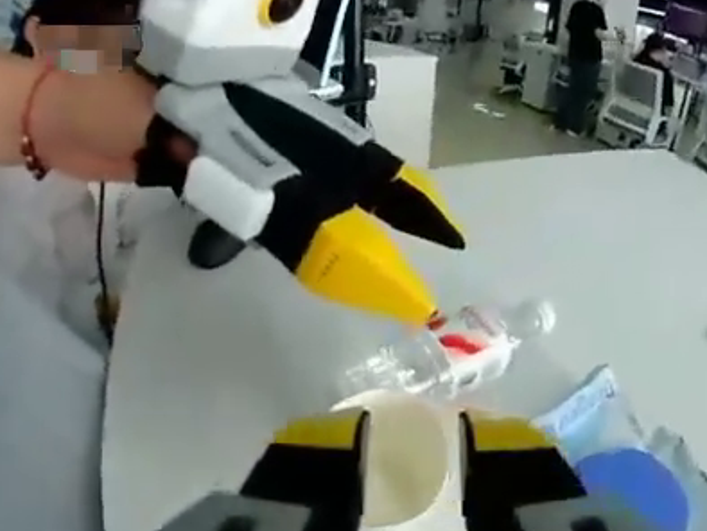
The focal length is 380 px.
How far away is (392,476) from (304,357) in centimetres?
16.6

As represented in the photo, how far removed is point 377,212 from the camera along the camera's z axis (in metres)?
0.184

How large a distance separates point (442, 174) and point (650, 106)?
94.14 inches

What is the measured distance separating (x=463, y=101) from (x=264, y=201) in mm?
4114

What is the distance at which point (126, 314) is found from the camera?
0.343m

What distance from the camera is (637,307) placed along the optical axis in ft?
1.019

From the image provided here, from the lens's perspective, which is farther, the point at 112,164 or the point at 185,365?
the point at 185,365

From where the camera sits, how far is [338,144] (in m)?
0.171

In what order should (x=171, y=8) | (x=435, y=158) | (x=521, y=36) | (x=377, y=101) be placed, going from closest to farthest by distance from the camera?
(x=171, y=8) < (x=377, y=101) < (x=435, y=158) < (x=521, y=36)

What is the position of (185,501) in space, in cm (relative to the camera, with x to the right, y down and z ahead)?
(-12.1, 16.0, 20.2)

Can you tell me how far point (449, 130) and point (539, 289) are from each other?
9.264 feet

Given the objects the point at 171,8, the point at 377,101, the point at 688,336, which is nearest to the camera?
the point at 171,8

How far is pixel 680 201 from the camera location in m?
0.489

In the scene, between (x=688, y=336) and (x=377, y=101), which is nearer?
(x=688, y=336)

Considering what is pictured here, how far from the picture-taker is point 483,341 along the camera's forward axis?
23.7cm

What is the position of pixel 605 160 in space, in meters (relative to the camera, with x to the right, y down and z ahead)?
(0.511, -0.215, 0.623)

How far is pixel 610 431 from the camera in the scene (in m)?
0.204

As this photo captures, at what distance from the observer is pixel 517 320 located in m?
0.264

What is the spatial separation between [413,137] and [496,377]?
190.0 centimetres

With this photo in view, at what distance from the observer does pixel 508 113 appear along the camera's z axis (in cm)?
335.1

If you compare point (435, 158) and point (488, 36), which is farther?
point (488, 36)

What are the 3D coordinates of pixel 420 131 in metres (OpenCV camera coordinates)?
(0.361, -0.741, 1.964)

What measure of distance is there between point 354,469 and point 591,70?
368.7 cm
